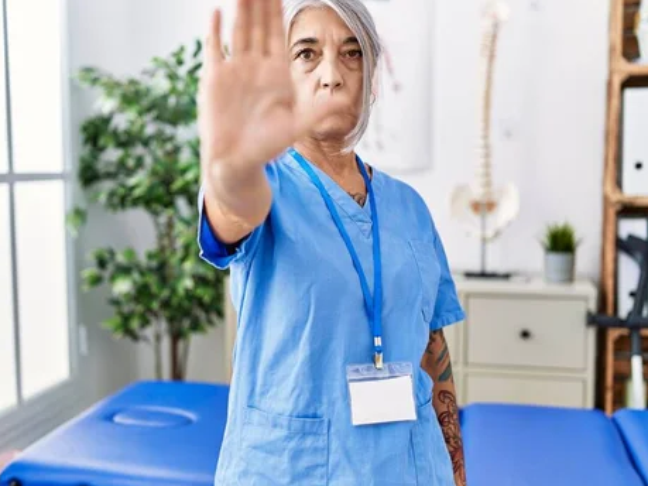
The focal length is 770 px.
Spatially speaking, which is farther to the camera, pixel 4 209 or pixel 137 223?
pixel 137 223

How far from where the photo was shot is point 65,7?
2.86m

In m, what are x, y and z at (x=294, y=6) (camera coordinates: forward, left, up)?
(0.93, 0.04, 0.29)

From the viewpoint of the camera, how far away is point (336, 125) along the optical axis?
0.93 metres

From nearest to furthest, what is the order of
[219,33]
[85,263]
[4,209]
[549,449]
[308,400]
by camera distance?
1. [219,33]
2. [308,400]
3. [549,449]
4. [4,209]
5. [85,263]

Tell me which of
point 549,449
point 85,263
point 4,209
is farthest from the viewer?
point 85,263

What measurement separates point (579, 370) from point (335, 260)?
6.35 ft

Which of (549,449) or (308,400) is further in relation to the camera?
(549,449)

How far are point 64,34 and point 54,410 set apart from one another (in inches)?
55.8

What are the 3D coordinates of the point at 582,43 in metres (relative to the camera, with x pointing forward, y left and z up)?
(2.90, -0.96, 0.74)

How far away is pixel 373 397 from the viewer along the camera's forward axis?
34.9 inches

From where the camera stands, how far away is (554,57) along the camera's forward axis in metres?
2.92

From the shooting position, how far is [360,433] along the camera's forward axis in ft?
2.95

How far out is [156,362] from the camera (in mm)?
3210

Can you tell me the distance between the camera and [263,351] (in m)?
0.89

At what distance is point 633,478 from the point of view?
1572mm

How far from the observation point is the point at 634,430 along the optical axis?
1859 millimetres

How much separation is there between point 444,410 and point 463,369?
1.56m

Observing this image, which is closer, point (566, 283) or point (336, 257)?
point (336, 257)

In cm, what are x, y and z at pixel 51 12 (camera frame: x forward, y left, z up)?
(281, 102, 86)

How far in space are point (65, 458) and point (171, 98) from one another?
5.29ft

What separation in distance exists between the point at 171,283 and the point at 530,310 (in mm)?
1260

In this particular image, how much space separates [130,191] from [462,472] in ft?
6.58
